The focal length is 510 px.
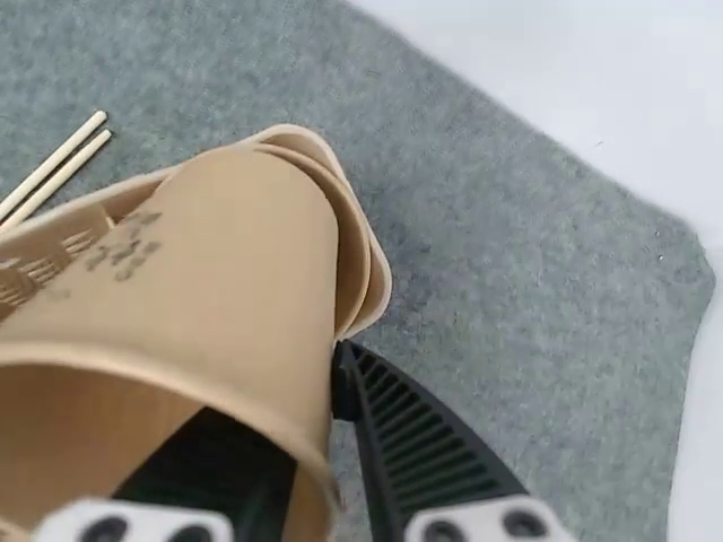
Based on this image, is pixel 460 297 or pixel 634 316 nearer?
pixel 460 297

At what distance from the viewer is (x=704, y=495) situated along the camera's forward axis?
430mm

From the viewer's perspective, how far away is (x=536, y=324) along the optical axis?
0.43m

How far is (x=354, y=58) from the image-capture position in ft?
1.29

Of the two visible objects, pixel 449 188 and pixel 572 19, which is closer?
pixel 572 19

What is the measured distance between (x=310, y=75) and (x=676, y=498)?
0.47 m

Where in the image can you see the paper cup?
(193, 294)

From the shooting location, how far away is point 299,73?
1.209 ft

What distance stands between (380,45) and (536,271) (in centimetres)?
22.6

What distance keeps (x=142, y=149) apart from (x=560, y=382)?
1.175 ft

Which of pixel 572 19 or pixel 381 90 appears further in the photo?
pixel 381 90

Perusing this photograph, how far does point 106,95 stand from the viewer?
30.6cm

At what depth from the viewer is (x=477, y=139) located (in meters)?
0.44

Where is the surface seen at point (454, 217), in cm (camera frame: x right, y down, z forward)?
(6.5, -4.4, 41.0)

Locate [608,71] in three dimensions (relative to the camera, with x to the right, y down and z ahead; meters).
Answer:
(0.168, -0.143, 0.366)

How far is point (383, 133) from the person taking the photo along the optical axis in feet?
1.29

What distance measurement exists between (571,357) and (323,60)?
31.3 cm

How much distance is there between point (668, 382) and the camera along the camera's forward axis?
1.584ft
